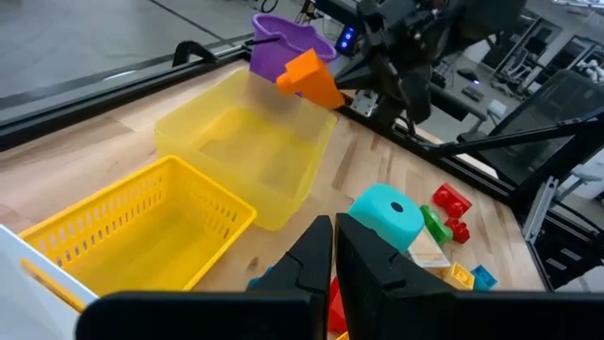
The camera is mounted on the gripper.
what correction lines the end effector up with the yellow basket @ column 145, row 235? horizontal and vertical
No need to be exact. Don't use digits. left seventeen centimetres / down eleven centimetres
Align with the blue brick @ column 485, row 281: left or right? right
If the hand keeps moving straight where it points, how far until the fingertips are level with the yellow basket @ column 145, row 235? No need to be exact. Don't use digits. seventeen centimetres
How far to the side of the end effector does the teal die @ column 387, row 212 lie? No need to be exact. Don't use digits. right six centimetres
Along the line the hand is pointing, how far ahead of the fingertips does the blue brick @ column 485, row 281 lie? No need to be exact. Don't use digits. twenty-six centimetres
